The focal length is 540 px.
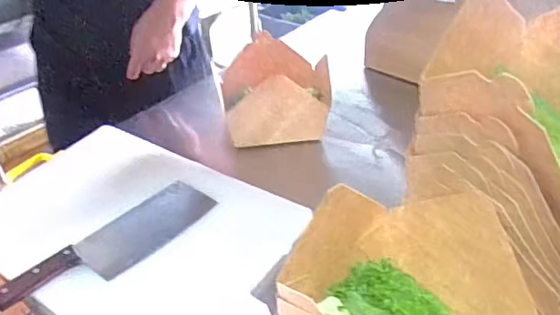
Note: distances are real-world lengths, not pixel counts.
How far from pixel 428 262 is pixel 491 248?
0.078 meters

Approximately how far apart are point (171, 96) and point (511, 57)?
0.778 m

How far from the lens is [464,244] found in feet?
1.515

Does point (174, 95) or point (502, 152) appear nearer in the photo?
point (502, 152)

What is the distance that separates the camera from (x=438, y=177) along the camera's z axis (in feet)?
1.531

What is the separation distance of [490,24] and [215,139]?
2.559 ft

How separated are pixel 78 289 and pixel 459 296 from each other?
0.455m

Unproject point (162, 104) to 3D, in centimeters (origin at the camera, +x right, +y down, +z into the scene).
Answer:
(-25.0, -11.4, 114.1)

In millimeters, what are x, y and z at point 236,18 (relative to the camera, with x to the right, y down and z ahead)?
(-177, -569, 2188)

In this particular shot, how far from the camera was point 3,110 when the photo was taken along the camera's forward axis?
6.792 ft

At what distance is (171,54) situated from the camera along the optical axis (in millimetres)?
993

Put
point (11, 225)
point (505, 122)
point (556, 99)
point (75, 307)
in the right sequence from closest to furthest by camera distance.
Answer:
point (505, 122)
point (556, 99)
point (75, 307)
point (11, 225)

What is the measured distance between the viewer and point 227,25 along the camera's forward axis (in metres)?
2.216

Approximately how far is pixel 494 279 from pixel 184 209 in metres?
0.456

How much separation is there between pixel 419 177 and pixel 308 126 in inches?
16.55

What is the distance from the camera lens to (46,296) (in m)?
0.671

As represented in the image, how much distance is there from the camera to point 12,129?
2.107 meters

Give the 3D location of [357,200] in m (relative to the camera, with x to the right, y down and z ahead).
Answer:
(0.071, 0.040, 0.490)

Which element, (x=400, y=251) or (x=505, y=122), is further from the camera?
(x=400, y=251)

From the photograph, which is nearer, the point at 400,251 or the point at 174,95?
the point at 400,251

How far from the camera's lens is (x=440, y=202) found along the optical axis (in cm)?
46.9

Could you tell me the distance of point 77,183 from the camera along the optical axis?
0.900 metres

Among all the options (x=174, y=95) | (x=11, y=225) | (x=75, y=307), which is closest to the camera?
(x=75, y=307)
